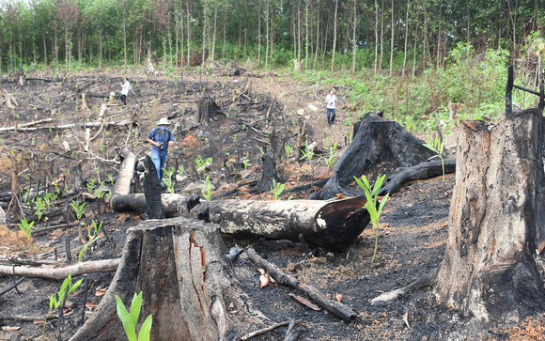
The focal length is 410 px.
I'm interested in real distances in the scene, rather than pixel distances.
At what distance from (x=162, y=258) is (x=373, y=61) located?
2856cm

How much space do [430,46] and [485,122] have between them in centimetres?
2653

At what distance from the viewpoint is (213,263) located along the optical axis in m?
2.48

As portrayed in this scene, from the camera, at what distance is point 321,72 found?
24.6m

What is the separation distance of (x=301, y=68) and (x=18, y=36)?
26.4 metres

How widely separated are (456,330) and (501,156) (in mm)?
945

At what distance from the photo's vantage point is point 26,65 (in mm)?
36295

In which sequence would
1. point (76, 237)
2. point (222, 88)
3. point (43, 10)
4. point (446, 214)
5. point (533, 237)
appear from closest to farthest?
point (533, 237)
point (446, 214)
point (76, 237)
point (222, 88)
point (43, 10)

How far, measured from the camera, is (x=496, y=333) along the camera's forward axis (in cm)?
195

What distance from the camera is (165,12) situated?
2857 cm

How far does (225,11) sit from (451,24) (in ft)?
54.0

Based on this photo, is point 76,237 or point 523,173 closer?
point 523,173

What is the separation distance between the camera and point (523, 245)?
6.94 feet

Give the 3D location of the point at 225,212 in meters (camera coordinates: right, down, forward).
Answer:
(-0.50, 0.44, 4.33)

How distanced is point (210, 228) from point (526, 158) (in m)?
1.81

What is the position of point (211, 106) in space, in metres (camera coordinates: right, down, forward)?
(-2.23, -2.35, 15.04)

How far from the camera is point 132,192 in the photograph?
26.3ft

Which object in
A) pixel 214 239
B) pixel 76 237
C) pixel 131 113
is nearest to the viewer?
pixel 214 239

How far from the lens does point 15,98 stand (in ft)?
60.0

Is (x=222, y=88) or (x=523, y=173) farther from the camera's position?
(x=222, y=88)

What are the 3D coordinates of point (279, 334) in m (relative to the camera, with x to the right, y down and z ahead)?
(0.04, 0.91, 2.30)

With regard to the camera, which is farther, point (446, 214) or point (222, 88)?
point (222, 88)

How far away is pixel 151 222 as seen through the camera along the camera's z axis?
2739 mm
